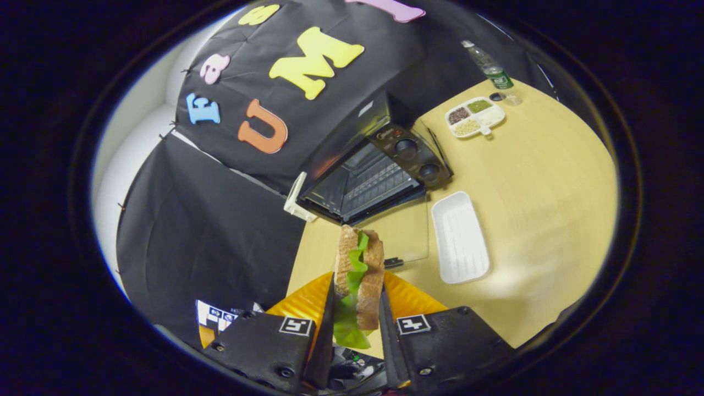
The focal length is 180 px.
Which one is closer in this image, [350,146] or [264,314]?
[264,314]

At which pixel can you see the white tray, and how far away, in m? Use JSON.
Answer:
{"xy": [460, 237], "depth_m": 0.245}

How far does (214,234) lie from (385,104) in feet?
4.274

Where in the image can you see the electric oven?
(369, 170)

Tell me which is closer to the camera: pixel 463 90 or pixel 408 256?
pixel 408 256

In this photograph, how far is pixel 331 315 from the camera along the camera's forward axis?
81 mm

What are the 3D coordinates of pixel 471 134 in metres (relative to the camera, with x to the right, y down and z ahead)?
(0.272, -0.176, 0.311)

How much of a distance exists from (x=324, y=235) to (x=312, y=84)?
67.2 centimetres

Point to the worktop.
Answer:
[539,181]

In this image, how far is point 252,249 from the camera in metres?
1.060

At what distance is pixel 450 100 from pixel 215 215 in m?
1.463

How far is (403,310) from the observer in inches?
3.09

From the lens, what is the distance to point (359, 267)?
0.111 metres

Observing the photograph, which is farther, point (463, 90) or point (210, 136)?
point (210, 136)

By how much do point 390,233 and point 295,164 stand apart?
705 millimetres

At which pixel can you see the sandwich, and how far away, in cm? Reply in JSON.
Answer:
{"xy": [356, 269], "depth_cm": 11.1}

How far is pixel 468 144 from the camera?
1.061 feet

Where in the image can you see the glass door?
(404, 234)

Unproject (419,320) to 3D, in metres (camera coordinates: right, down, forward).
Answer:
(0.031, 0.064, 0.061)

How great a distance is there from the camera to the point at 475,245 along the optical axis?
216mm

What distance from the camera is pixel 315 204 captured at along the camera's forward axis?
480 mm

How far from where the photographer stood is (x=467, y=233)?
239 millimetres
